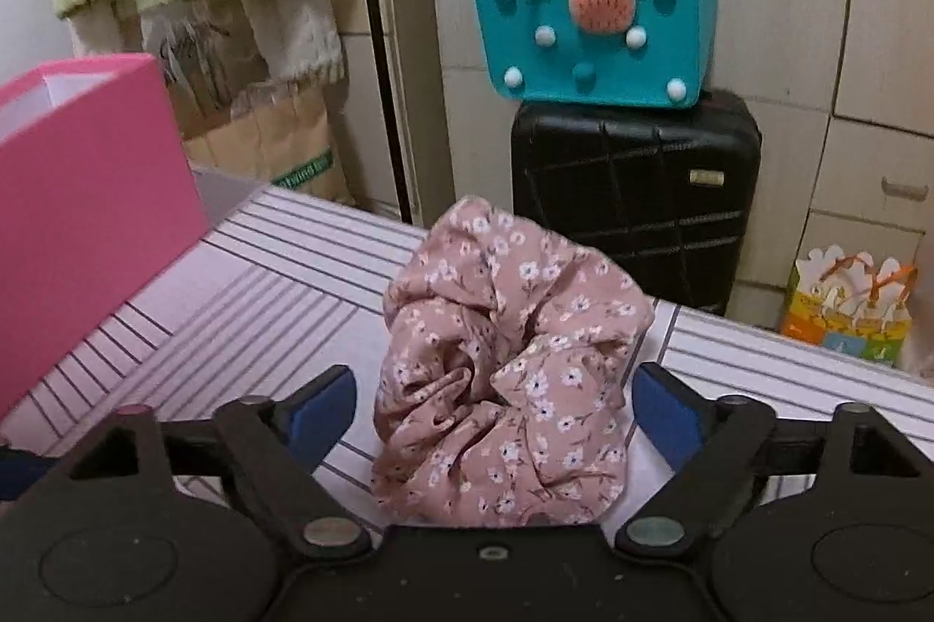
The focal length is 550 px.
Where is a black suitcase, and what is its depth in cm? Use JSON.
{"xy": [649, 187], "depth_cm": 71.8}
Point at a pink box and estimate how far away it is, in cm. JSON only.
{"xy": [53, 194], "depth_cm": 19.0}
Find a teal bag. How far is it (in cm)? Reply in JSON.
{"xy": [580, 21], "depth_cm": 63.6}
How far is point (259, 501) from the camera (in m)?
0.061
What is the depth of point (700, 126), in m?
0.675
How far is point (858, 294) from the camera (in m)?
0.804
